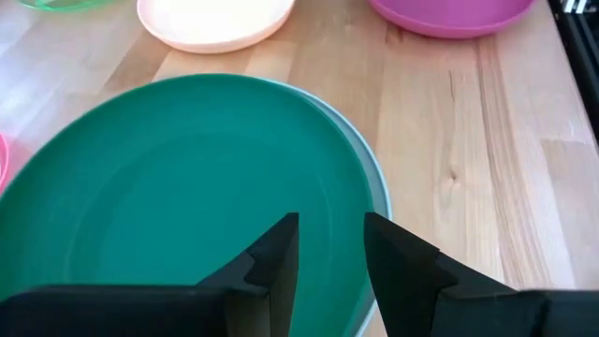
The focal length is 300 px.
Query: Counting pixel columns from the left edge, does the dark green plate at 163,182 come before the middle column? Return JSON.
Result: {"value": "yes"}
Query: If someone blew on the dark green plate at 163,182 from the side facing the middle of the photo, which way would it drift in the image, left or right? Return JSON.
Result: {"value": "left"}
Query: Which image direction, right or left, takes a centred tool toward the pink plate at 447,19? Return JSON.
Result: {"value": "right"}
